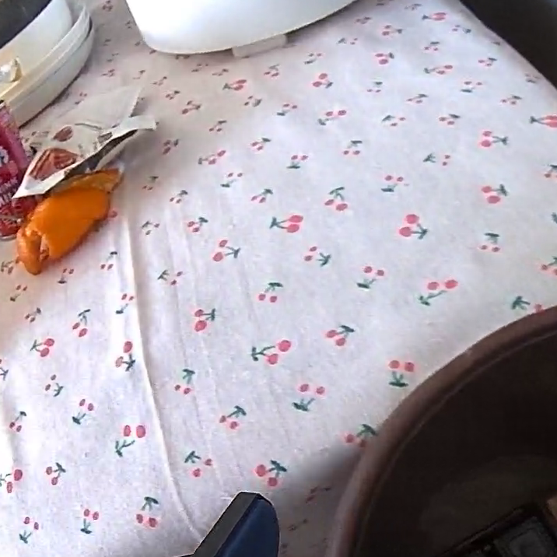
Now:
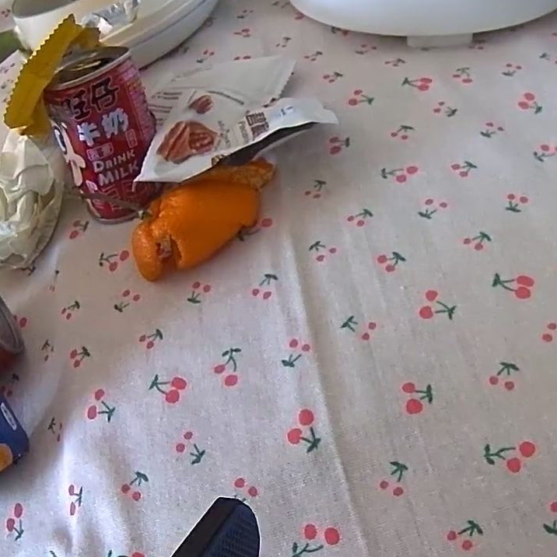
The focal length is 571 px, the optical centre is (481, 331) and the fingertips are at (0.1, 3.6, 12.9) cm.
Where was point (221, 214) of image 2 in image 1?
[77, 212]
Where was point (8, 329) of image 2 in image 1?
out of view
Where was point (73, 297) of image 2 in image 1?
out of view
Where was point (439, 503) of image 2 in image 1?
[214, 395]
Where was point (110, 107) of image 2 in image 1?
out of view
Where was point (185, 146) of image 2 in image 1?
[51, 167]
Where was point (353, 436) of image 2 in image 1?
[157, 354]
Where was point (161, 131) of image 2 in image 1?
[34, 159]
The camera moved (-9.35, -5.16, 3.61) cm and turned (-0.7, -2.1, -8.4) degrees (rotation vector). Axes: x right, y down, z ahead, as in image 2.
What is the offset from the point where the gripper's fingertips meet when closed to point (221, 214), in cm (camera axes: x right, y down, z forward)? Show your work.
Same point in image 1: (77, 212)
Lens distortion: too large to triangulate
Depth ≈ 23.1 cm
Right of the camera ≈ -11.5 cm
Down from the camera ≈ -5.2 cm
From the fingertips = (right, down, depth) − fingertips = (-11.5, -5.2, 23.1) − (0.1, 3.6, 12.9) = (-11.6, -8.8, 10.2) cm
If I closed now, would that point be between the fingertips? no
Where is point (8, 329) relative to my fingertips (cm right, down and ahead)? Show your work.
Same point in image 1: out of view, so can't triangulate
Depth ≈ 21.2 cm
Right of the camera ≈ -23.6 cm
Down from the camera ≈ -0.1 cm
From the fingertips = (right, down, depth) − fingertips = (-23.6, -0.1, 21.2) − (0.1, 3.6, 12.9) = (-23.7, -3.7, 8.3) cm
If I closed now, would that point be between the fingertips? no
